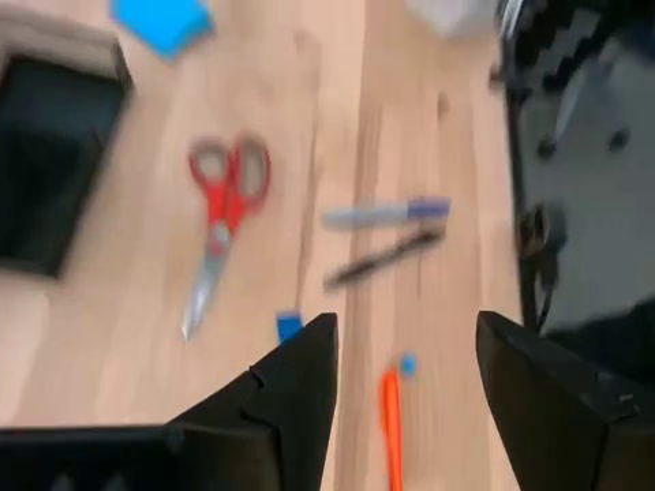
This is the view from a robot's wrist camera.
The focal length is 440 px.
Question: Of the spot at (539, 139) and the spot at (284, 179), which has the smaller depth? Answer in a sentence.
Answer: Of the spot at (539, 139) and the spot at (284, 179), the lower depth value goes to the spot at (284, 179).

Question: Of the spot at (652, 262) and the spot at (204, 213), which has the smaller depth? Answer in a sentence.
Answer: Of the spot at (652, 262) and the spot at (204, 213), the lower depth value goes to the spot at (204, 213).

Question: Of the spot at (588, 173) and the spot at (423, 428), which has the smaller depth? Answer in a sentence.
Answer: Of the spot at (588, 173) and the spot at (423, 428), the lower depth value goes to the spot at (423, 428).

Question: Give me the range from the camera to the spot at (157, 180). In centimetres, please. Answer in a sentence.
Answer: The distance between the lens and the spot at (157, 180) is 41.0 cm.

